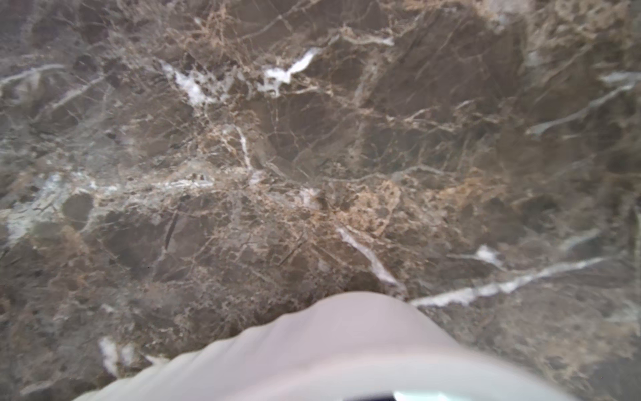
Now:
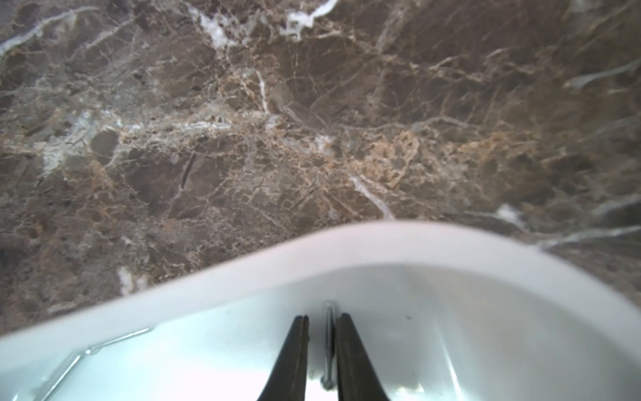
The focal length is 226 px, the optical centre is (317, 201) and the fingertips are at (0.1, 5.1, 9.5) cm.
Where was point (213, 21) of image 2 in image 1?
[189, 78]
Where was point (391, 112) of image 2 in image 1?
[371, 163]
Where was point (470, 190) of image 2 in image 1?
[450, 234]
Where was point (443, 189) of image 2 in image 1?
[426, 235]
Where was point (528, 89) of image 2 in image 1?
[495, 137]
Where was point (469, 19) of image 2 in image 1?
[437, 74]
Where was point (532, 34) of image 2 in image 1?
[494, 87]
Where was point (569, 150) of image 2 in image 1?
[534, 192]
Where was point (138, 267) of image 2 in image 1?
[122, 336]
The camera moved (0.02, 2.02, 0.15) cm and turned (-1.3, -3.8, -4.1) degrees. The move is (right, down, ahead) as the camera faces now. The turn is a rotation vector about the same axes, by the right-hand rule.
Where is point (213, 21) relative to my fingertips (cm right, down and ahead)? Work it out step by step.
In image 1: (189, 78)
Lens distortion: small
Corrected for the turn = (189, 78) rotated by (1.3, 3.8, 4.1) degrees = (216, 67)
Disparity in y = 67 - 21 = 46 px
Pixels from centre = 67 - 201 = -134 px
Depth = (focal length × move down - pixels from centre × move ahead) / disparity = (226 × 2.02 - (-134) × 0.15) / 46 = (456.52 - (-20.1)) / 46 = 476.62 / 46 = 10.4 cm
Right of the camera ≈ -4.8 cm
Down from the camera ≈ -7.7 cm
Offset = (right, down, depth) - fingertips = (-4.8, -7.7, 10.4) - (0.1, 5.1, 9.5) = (-4.9, -12.8, 0.9) cm
Would closing now pinch that exact spot? no
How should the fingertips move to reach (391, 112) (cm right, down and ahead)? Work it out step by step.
In image 1: (371, 163)
Lens distortion: small
Corrected for the turn = (371, 163) rotated by (1.3, 3.8, 4.1) degrees = (390, 162)
Disparity in y = 162 - 112 = 50 px
Pixels from centre = 162 - 201 = -39 px
Depth = (focal length × move down - pixels from centre × move ahead) / disparity = (226 × 2.02 - (-39) × 0.15) / 50 = (456.52 - (-5.85)) / 50 = 462.37 / 50 = 9.2 cm
Right of the camera ≈ 3.0 cm
Down from the camera ≈ -3.4 cm
Offset = (right, down, depth) - fingertips = (3.0, -3.4, 9.2) - (0.1, 5.1, 9.5) = (2.9, -8.5, -0.3) cm
Would closing now pinch that exact spot? no
